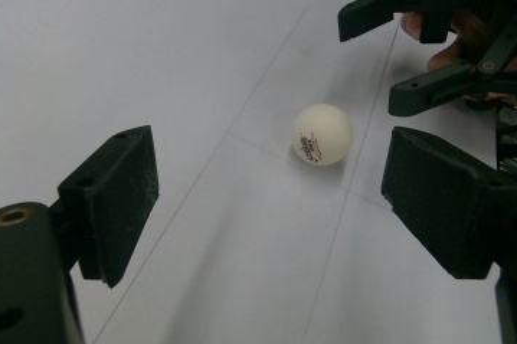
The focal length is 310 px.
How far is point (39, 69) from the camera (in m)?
0.218
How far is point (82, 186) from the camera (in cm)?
7.4
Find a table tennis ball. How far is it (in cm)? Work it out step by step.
Pixel: (323, 133)
Edges: (300, 113), (343, 156)
Size in pixels = √((343 - 300)² + (156 - 113)²) = 61 px
Actual size ≈ 3.8 cm
Depth = focal length × actual size / size in pixels = 310 × 3.8 / 61 = 19.3 cm
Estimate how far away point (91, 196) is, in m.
0.070
